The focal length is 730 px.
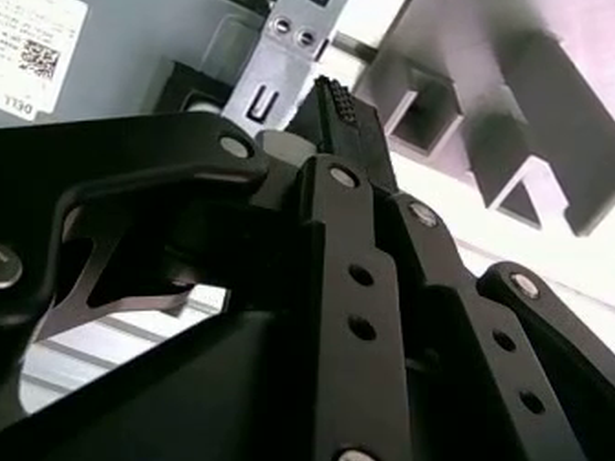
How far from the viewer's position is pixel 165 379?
7.7cm

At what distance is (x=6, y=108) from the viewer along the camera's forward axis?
0.211 metres

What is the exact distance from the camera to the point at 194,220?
11.1 centimetres

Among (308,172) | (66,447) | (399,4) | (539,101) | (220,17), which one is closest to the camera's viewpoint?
(66,447)

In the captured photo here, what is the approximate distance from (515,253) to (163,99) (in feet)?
0.987

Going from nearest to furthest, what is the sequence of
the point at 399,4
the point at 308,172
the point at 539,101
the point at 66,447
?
the point at 66,447 < the point at 308,172 < the point at 539,101 < the point at 399,4

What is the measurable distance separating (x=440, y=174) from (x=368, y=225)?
309 millimetres

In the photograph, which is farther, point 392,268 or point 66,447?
point 392,268

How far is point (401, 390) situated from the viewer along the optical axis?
0.265ft

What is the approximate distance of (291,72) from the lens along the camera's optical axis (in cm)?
19.0

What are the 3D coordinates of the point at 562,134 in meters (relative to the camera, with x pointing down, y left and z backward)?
(-0.040, -0.105, -0.299)

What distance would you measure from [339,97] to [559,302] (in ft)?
0.217

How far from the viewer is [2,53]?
0.200 meters

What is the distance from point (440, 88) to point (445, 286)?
0.869 feet

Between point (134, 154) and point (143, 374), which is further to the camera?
point (134, 154)

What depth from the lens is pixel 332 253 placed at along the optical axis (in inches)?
3.89

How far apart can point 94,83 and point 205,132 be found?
103 millimetres

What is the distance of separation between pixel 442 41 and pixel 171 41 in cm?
19.5

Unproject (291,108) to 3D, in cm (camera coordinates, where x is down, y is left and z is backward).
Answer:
(-3.3, 0.4, -19.7)

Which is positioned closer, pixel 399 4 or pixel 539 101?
pixel 539 101

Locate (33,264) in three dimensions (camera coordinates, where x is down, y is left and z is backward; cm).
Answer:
(0.4, 3.0, -7.8)

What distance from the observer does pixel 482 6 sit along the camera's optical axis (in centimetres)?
34.7

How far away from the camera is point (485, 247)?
44.3 centimetres
